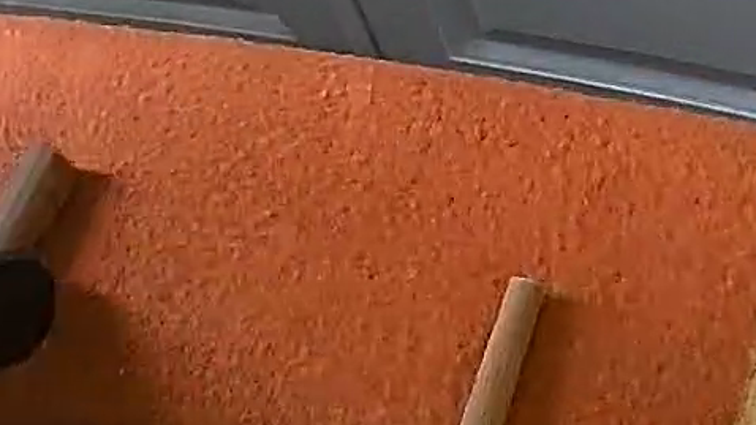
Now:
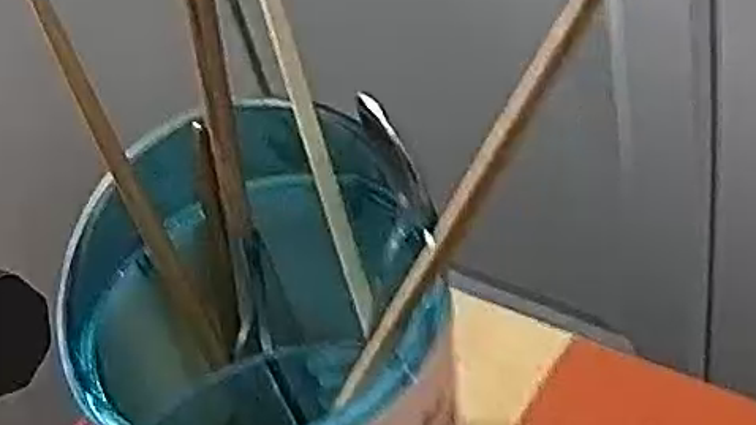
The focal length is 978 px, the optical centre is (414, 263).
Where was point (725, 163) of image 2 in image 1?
out of view
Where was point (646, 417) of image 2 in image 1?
out of view
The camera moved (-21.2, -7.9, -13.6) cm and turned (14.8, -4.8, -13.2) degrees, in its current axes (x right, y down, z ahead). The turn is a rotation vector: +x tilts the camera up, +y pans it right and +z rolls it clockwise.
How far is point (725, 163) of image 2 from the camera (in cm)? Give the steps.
Same point in image 1: out of view, so can't triangulate
Estimated depth ≈ 64.9 cm
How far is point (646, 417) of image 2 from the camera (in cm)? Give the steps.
Same point in image 1: out of view, so can't triangulate
Estimated depth ≈ 36.9 cm
